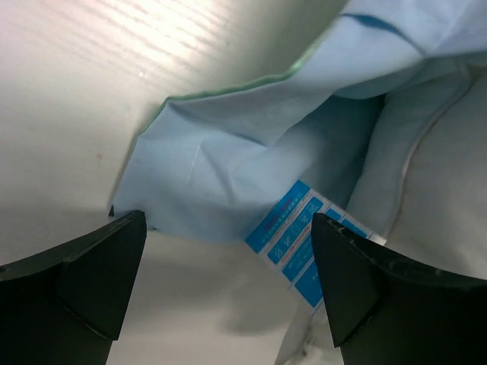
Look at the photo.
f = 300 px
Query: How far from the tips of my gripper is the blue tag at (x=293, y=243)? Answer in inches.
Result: 1.5
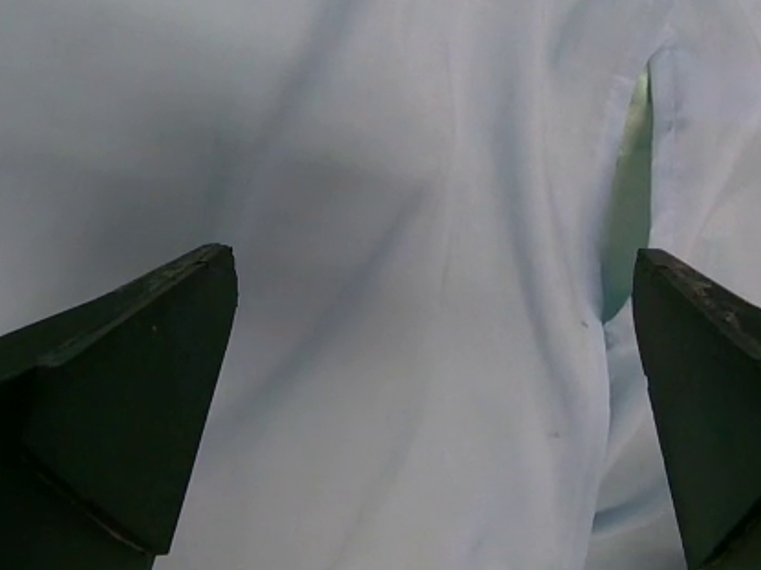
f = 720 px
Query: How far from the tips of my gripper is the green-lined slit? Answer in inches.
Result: 7.2
